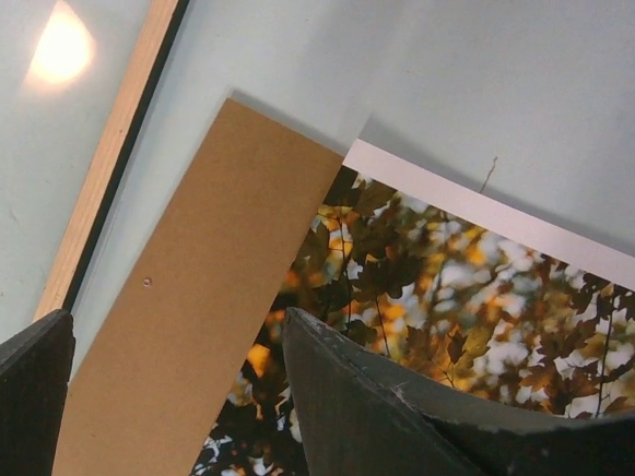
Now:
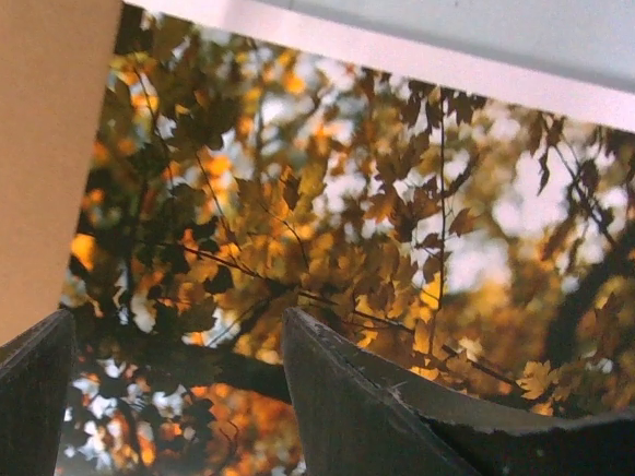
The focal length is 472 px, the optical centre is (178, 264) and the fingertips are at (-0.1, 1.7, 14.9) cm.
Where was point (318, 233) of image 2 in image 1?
[474, 388]
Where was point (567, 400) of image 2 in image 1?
out of view
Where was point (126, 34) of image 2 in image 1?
[337, 189]
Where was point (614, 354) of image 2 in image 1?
out of view
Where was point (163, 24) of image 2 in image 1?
[371, 187]
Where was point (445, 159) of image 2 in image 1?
[609, 348]
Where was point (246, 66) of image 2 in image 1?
[435, 233]
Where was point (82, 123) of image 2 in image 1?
[281, 252]
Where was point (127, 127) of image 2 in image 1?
[320, 263]
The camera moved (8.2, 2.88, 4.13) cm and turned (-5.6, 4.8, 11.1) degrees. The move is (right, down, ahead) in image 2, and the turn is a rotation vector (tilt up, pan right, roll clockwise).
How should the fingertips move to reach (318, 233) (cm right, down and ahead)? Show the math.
Same point in image 1: (474, 388)
Lens distortion: small
Without the rotation = (474, 388) rotated by (5.6, -4.8, -11.1) degrees = (431, 284)
Parallax in x = 431 - 318 = 113 px
Pixels from centre = 431 - 178 = 253 px
Depth = (focal length × move right - pixels from centre × move ahead) / parallax = (472 × 8.2 - 253 × 4.13) / 113 = (3870.4 - 1044.89) / 113 = 2825.51 / 113 = 25.0 cm
Right of the camera = (x - centre x) × depth / focal length = (318 - 178) × 25.0 / 472 = 7.4 cm
Down from the camera = (y - centre y) × depth / focal length = (233 - 264) × 25.0 / 472 = -1.6 cm
From the fingertips = (right, down, depth) - fingertips = (7.4, -1.6, 25.0) - (-0.1, 1.7, 14.9) = (7.5, -3.3, 10.1) cm
Between the fingers? no
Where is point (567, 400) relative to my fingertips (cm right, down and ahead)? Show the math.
Same point in image 1: out of view, so can't triangulate
Depth ≈ 24.4 cm
Right of the camera ≈ 20.4 cm
Down from the camera ≈ 7.1 cm
From the fingertips = (right, down, depth) - fingertips = (20.4, 7.1, 24.4) - (-0.1, 1.7, 14.9) = (20.5, 5.4, 9.5) cm
Between the fingers? no
